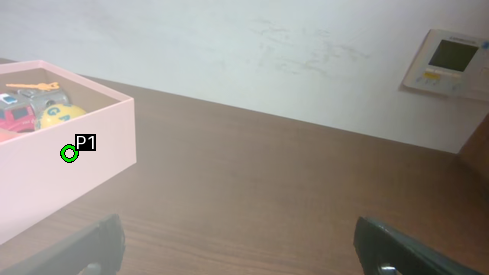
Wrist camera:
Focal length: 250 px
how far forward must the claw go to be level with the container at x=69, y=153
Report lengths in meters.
0.158 m
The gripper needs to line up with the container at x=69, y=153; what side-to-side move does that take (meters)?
left 0.185 m
